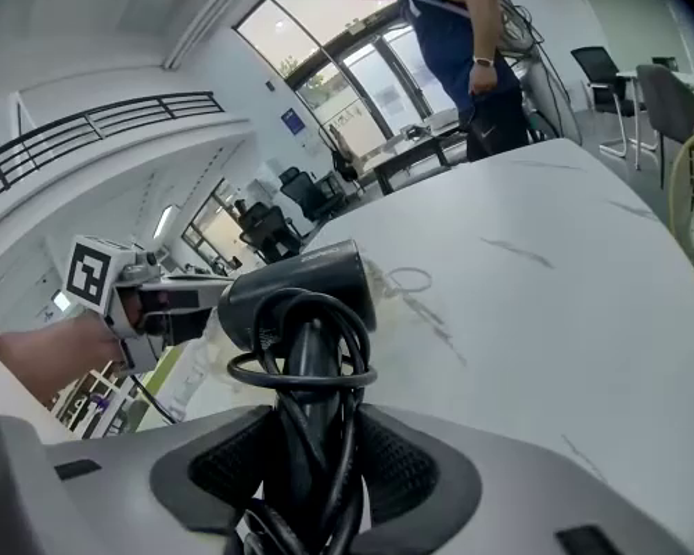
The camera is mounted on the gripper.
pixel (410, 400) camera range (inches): 5.9
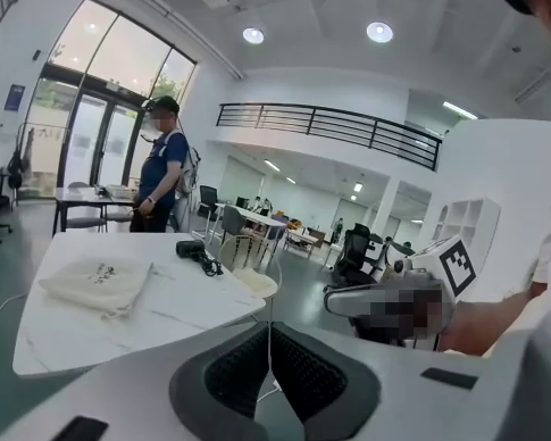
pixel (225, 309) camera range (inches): 18.6
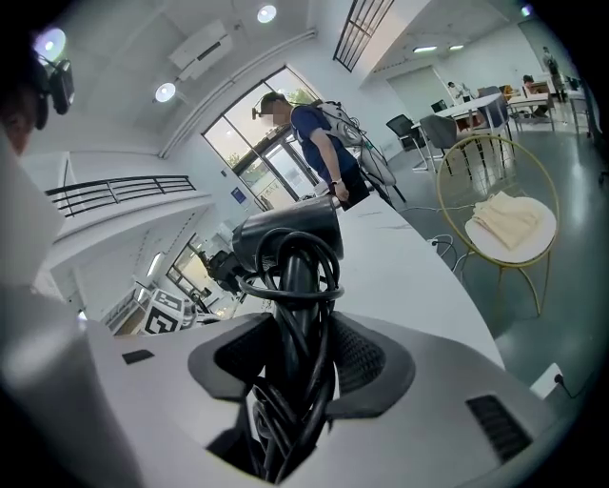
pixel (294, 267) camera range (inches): 4.2
